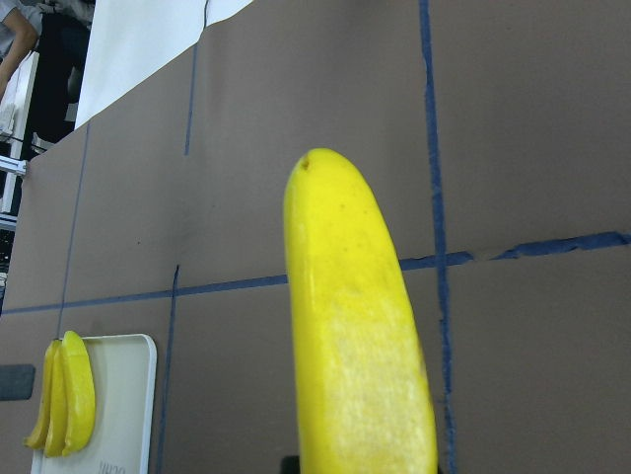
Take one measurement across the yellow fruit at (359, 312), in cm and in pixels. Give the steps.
True size ≈ 3.4 cm
Endpoints: (292, 317), (410, 309)
Size in the image = √((410 - 292)² + (317 - 309)²) = 118 px
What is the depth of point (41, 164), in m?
1.158
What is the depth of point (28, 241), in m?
1.118
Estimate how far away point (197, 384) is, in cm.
56.3
